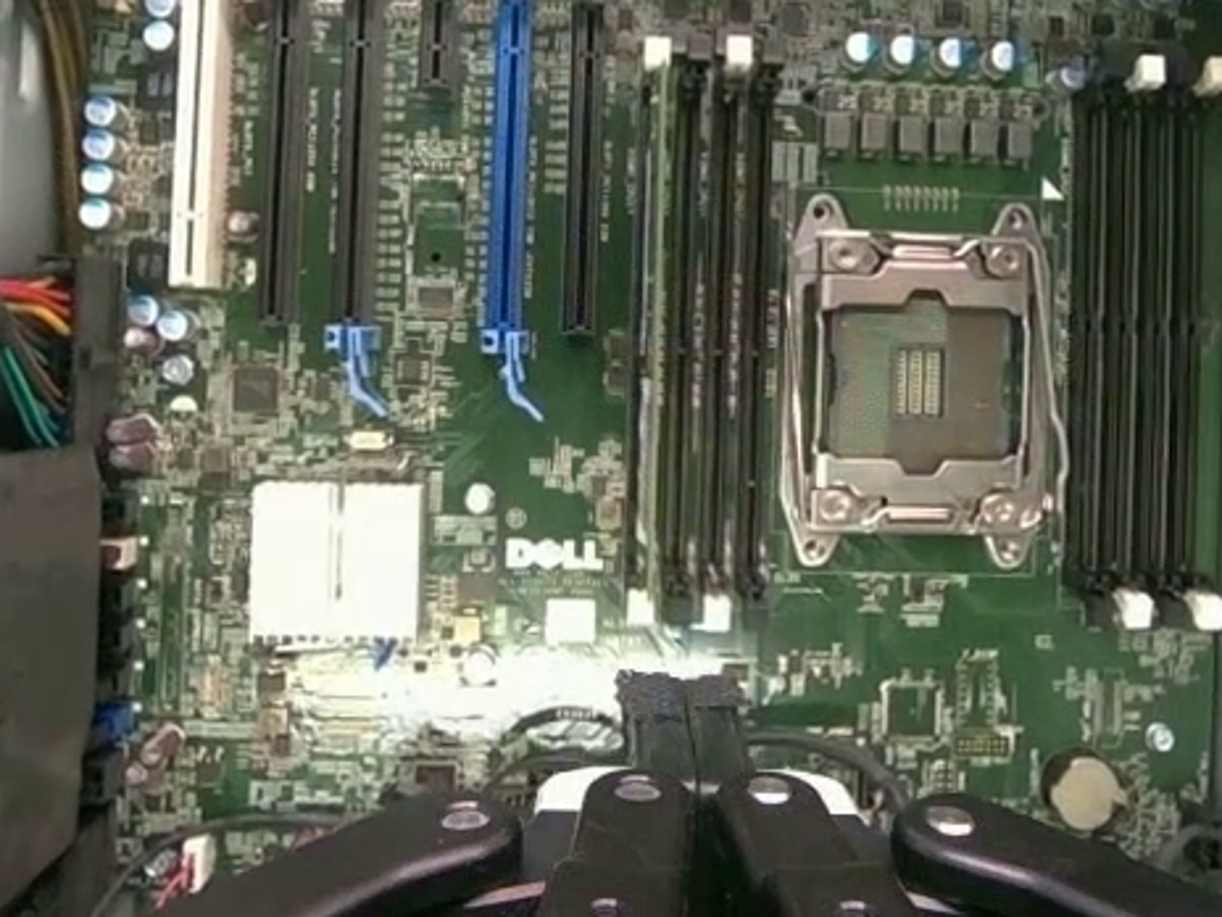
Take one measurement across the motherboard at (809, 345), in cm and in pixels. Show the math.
Actual span ≈ 30.3 cm
Opposite edges: (128, 339), (1218, 349)
Span in pixels = sqrt((1218 - 128)^2 + (349 - 339)^2) = 1090 px
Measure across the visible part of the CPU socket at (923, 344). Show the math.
Actual span ≈ 8.3 cm
Opposite edges: (923, 235), (923, 533)
Span in pixels = 533 - 235 = 298 px
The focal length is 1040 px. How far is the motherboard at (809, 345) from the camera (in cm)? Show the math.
Distance from the camera = focal length * actual span / span in pixels = 1040 * 30.3 / 1090 = 28.9 cm
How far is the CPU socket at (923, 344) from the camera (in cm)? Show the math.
Distance from the camera = focal length * actual span / span in pixels = 1040 * 8.3 / 298 = 29.0 cm
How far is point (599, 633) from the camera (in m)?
0.287
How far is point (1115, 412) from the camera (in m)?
0.292
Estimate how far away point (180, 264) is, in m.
0.269
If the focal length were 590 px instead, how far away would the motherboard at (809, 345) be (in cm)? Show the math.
Distance from the camera = focal length * actual span / span in pixels = 590 * 30.3 / 1090 = 16.4 cm
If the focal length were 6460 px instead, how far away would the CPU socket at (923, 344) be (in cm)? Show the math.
Distance from the camera = focal length * actual span / span in pixels = 6460 * 8.3 / 298 = 179.9 cm
